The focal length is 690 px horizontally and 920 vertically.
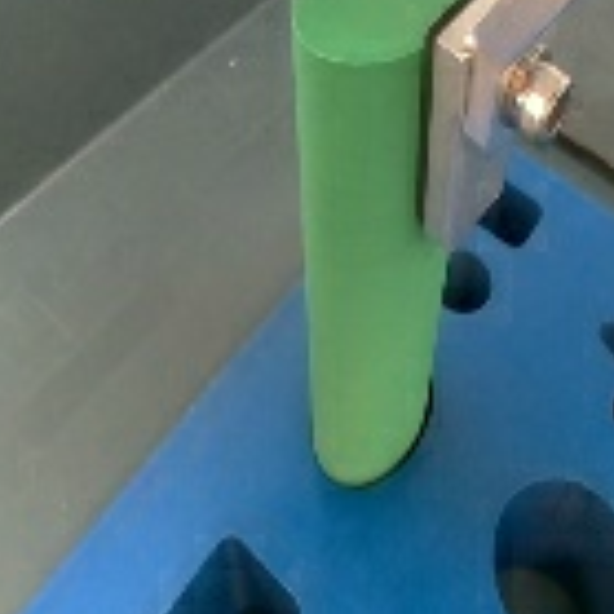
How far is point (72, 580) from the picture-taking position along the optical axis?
0.197m

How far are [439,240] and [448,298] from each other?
0.135 metres

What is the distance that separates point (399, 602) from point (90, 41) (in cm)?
25.5

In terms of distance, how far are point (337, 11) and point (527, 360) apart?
140 millimetres

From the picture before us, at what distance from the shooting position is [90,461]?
271 mm

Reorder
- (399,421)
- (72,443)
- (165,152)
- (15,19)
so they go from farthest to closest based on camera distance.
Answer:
(165,152)
(15,19)
(72,443)
(399,421)

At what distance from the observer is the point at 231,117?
1.194ft

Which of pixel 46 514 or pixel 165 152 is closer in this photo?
pixel 46 514

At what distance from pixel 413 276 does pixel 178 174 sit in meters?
0.221

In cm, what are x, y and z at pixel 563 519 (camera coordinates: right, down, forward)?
(8.3, 5.1, 21.7)

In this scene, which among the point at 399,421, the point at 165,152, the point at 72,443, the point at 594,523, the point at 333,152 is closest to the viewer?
the point at 333,152

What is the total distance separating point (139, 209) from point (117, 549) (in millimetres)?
160

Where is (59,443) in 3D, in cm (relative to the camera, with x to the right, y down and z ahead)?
(-9.5, 4.0, 27.5)

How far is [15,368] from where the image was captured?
0.960 ft

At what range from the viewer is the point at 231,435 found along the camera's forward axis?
0.711ft

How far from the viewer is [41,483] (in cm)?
26.7

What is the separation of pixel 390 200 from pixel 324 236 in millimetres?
17

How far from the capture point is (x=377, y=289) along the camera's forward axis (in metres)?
0.144

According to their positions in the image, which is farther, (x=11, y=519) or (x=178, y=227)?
(x=178, y=227)

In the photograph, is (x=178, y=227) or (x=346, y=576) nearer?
(x=346, y=576)

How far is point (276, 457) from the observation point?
0.697ft

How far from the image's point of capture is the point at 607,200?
327 mm

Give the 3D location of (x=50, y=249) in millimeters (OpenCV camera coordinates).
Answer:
(-116, -20, 323)
